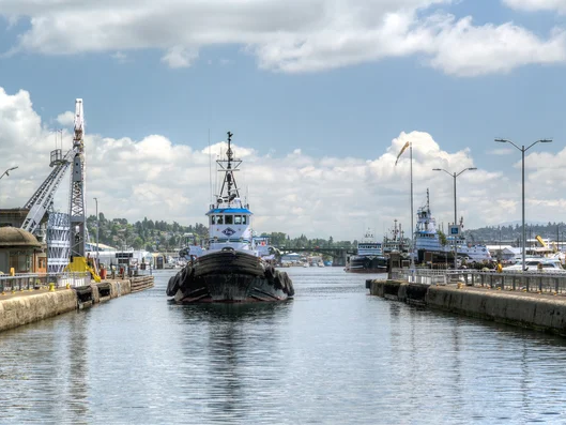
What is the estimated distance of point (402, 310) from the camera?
6511cm

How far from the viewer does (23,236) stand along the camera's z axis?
70.0 metres

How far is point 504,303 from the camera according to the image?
4854 cm

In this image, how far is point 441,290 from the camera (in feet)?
214

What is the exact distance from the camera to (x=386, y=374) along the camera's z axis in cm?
2979

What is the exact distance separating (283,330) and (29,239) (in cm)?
2919

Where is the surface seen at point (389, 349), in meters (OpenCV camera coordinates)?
(4.07, 5.21, 37.40)

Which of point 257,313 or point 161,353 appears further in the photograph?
point 257,313

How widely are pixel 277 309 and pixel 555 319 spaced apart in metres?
28.0

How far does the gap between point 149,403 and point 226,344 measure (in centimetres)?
1551

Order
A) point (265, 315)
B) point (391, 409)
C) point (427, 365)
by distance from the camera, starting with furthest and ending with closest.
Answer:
point (265, 315), point (427, 365), point (391, 409)

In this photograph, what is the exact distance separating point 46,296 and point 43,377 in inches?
1009

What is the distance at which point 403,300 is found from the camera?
260ft

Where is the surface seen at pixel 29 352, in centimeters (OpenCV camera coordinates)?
(-913, 505, 3539)

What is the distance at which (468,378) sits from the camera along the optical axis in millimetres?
28522

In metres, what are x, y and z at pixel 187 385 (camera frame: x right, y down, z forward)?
(-2.66, 4.84, 27.44)

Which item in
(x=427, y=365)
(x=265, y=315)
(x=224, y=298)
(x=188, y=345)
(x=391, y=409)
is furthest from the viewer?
(x=224, y=298)

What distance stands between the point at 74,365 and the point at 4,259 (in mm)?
40256

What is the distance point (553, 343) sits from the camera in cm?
3755

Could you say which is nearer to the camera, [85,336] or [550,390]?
[550,390]

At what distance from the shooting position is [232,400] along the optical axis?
24768 millimetres

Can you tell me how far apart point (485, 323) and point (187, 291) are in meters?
29.2

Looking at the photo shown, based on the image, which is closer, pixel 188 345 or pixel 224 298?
pixel 188 345
